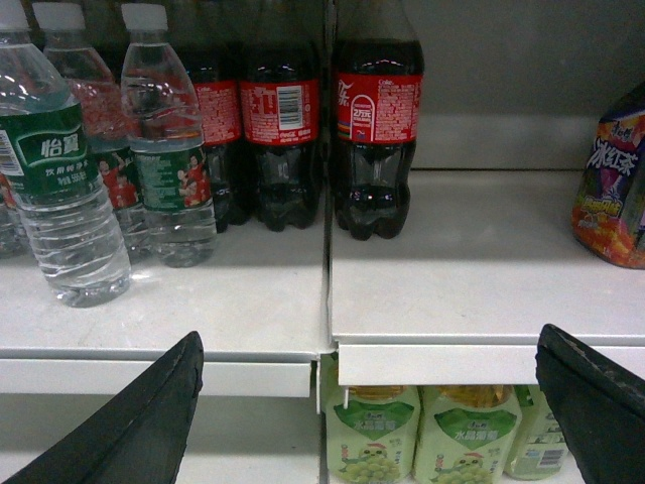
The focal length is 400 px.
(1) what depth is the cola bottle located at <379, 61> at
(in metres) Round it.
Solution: 0.35 metres or so.
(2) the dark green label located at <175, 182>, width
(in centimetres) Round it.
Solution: About 6 centimetres.
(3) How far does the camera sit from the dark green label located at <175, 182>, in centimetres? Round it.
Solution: 35 centimetres.
